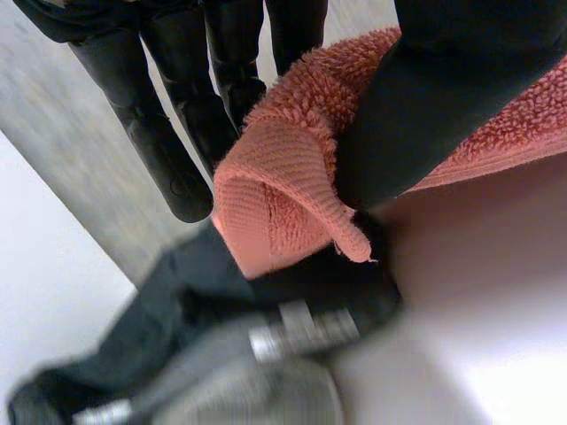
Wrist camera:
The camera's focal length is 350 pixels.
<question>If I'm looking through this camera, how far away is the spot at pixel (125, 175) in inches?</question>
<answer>23.1 inches.</answer>
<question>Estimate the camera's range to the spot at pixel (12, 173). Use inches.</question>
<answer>21.0 inches.</answer>
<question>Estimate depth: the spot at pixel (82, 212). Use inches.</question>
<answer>23.4 inches.</answer>
